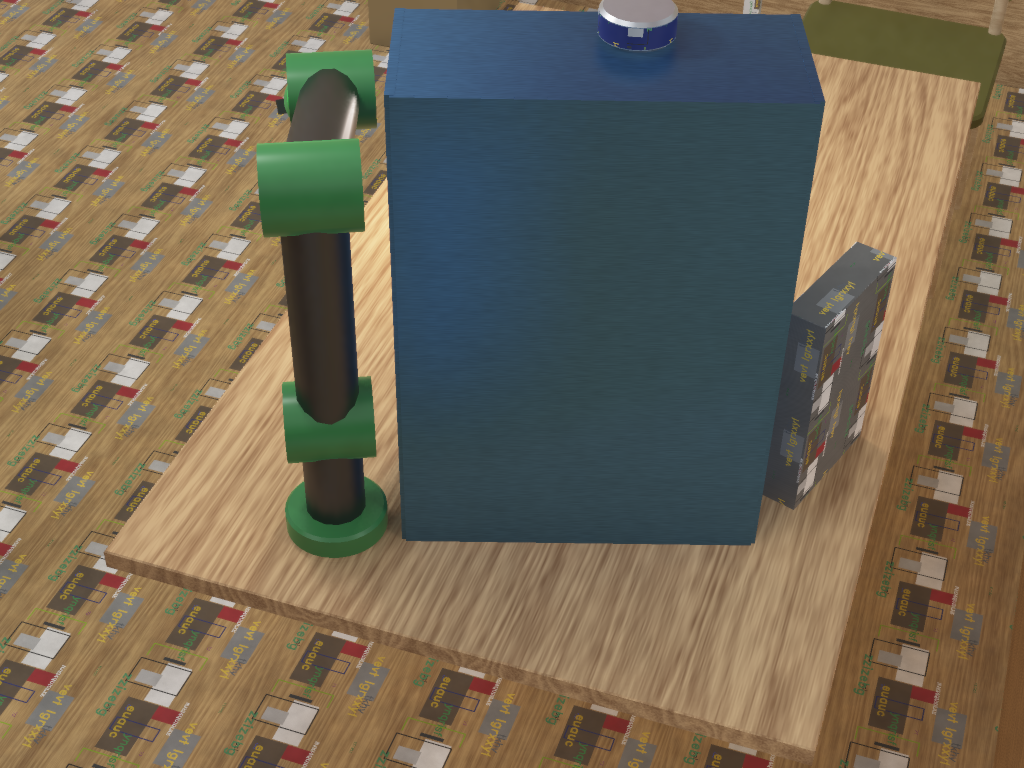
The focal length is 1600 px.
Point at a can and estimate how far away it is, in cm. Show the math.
Pixel: (637, 24)
Edges: (598, 26), (676, 26)
Size in the image = 676 - 598 = 78 px
Physical size ≈ 8.2 cm
Distance = focal length × physical size / size in the image = 1600 × 8.2 / 78 = 168.2 cm
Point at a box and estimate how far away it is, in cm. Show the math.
Pixel: (827, 371)
Edges: (798, 504), (852, 246)
Size in the image = √((852 - 798)² + (504 - 246)²) = 264 px
Physical size ≈ 34.3 cm
Distance = focal length × physical size / size in the image = 1600 × 34.3 / 264 = 207.9 cm
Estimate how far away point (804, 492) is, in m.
2.097
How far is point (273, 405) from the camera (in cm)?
223.5
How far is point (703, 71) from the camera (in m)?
1.677
